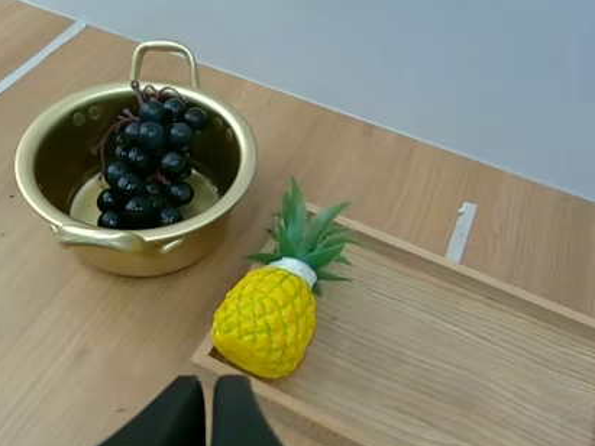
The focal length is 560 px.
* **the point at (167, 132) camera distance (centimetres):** 42.7
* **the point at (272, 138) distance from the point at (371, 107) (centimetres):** 10.0
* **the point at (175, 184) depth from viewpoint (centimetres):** 41.8
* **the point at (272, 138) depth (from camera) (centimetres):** 52.4
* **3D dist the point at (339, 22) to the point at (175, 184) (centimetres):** 20.7
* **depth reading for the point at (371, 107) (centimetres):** 54.2
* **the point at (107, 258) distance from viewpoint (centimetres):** 37.5
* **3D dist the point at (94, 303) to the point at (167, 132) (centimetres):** 13.9
